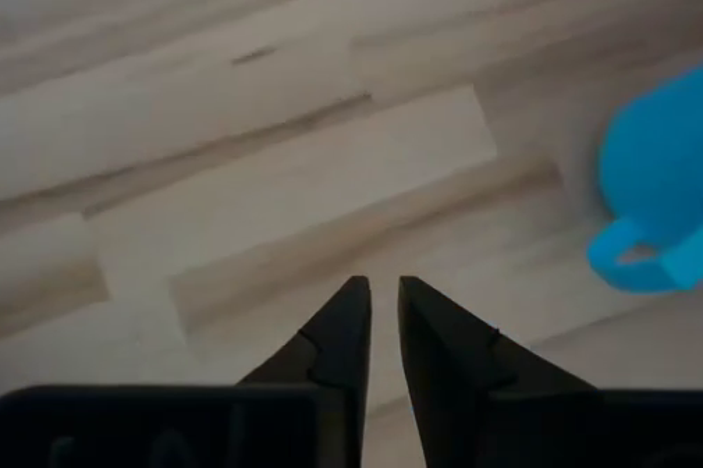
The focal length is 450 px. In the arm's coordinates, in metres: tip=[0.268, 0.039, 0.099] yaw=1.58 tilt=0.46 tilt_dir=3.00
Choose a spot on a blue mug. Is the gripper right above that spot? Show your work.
Blue mug: at (692, 176)
Going straight down, the gripper lands at: (347, 284)
Gap right in the picture ≈ 0.121 m
Gap up in the picture ≈ 0.042 m
Picture right, in the arm's axes = (cos(yaw), sin(yaw)) = (cos(1.58), sin(1.58)) = (-0.009, 1.000)
Picture up, in the arm's axes = (-sin(yaw), cos(yaw)) = (-1.000, -0.009)
Move = gap right * picture right + gap up * picture up = 0.121 * (-0.009, 1.000) + 0.042 * (-1.000, -0.009) = (-0.043, 0.121) m
Goal = tip + move = (0.268, 0.039) + (-0.043, 0.121) = (0.225, 0.160) m
Distance to move = sqrt((-0.043)^2 + 0.121^2) = 0.128 m
Lined up (within 0.02 m)? 0.128 >= 0.02, so no
